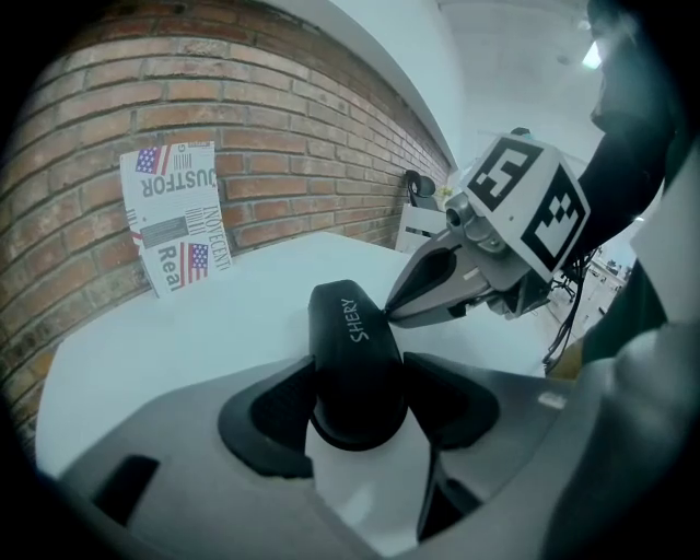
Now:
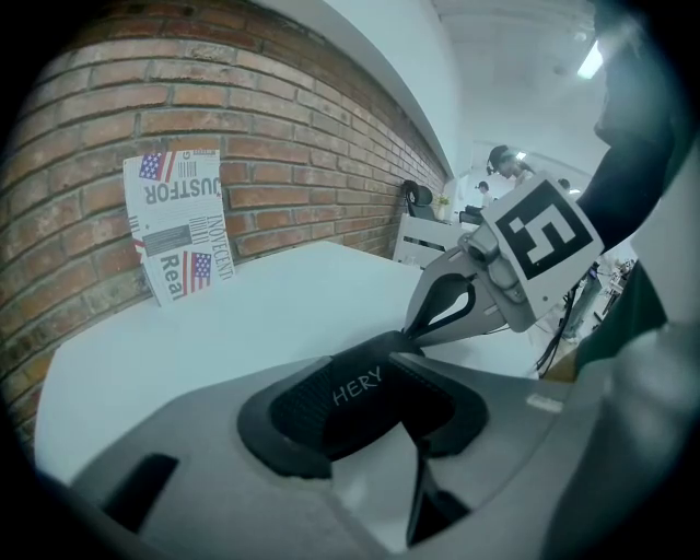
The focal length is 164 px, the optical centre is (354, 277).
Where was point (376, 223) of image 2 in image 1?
[378, 214]
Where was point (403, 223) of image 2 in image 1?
[404, 214]
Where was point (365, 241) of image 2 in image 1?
[367, 232]
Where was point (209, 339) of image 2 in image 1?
[203, 328]
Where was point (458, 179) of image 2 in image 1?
[462, 171]
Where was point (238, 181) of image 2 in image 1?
[235, 172]
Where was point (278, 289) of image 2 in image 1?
[274, 278]
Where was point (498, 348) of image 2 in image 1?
[500, 339]
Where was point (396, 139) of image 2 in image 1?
[397, 128]
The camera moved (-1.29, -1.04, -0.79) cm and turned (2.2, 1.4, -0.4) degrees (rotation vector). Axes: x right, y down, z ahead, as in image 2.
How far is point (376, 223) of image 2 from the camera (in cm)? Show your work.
Match in image 1: (378, 214)
Lens distortion: small
Corrected for the turn = (378, 214) rotated by (-2.2, -1.4, 0.4) degrees = (374, 221)
Parallax in x = 374 - 376 = -2 px, too small to triangulate
Estimated depth ~ 86.5 cm
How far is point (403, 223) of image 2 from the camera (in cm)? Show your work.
Match in image 1: (404, 214)
Lens distortion: small
Corrected for the turn = (404, 214) rotated by (-2.2, -1.4, 0.4) degrees = (399, 222)
Parallax in x = 399 - 403 = -4 px, too small to triangulate
Estimated depth ~ 78.8 cm
